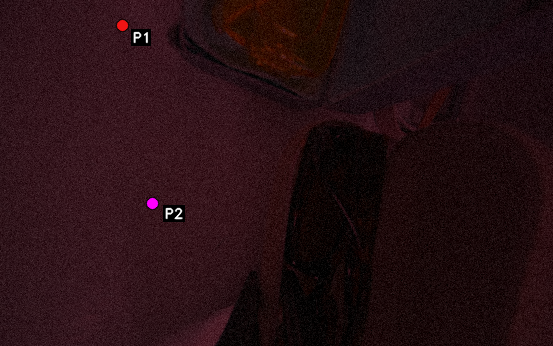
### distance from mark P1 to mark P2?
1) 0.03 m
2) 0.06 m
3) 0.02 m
2)

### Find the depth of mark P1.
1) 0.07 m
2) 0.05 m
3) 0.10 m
1)

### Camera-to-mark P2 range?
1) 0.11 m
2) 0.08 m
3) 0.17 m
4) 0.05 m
2)

